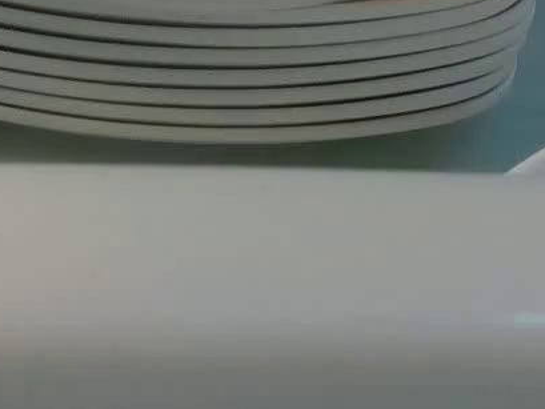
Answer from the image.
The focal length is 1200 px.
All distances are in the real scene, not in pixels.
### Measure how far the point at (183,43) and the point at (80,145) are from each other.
roughly 0.074 meters

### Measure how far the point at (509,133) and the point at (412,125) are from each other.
roughly 0.057 meters

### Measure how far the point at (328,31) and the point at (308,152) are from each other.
roughly 0.064 meters

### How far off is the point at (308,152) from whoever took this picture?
roughly 0.387 meters

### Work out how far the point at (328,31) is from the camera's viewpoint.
roughly 0.331 meters

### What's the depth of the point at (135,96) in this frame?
roughly 0.350 meters

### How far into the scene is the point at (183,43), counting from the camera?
roughly 0.332 meters

